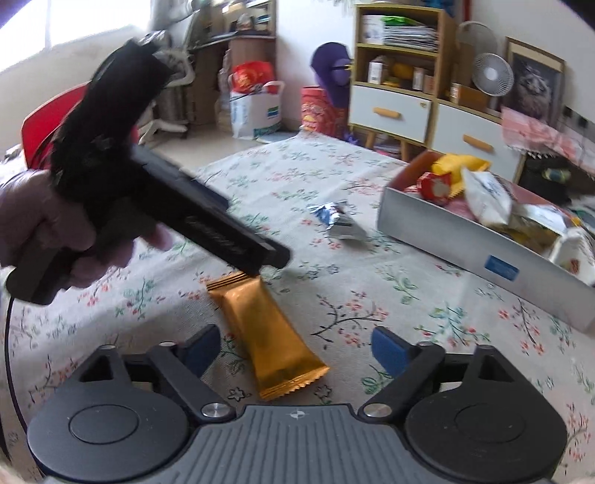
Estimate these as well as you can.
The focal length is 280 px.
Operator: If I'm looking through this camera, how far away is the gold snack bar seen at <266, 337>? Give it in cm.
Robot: Somewhere near 15.7 cm.
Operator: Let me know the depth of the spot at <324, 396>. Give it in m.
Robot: 0.139 m.
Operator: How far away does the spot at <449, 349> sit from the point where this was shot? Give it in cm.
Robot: Approximately 15.6 cm.
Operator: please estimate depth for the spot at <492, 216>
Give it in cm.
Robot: It's roughly 20.8 cm from the lens.
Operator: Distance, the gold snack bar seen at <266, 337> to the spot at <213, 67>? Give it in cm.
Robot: 215.5 cm
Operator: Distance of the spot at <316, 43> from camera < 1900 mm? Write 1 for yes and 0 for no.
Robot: 1
